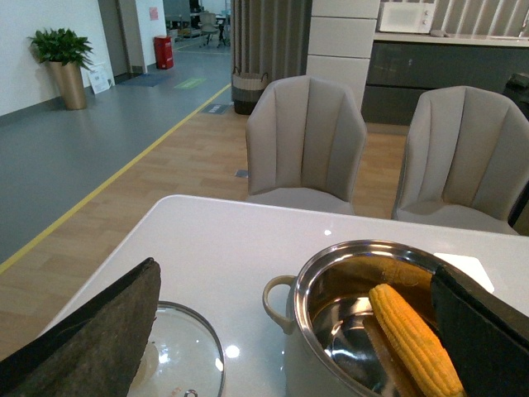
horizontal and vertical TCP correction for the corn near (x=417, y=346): right 17 cm and down 26 cm
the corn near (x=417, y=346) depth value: 37 cm
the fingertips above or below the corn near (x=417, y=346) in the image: above
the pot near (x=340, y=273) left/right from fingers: right 10 cm
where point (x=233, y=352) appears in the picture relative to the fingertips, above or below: below
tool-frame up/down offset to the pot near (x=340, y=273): down 24 cm
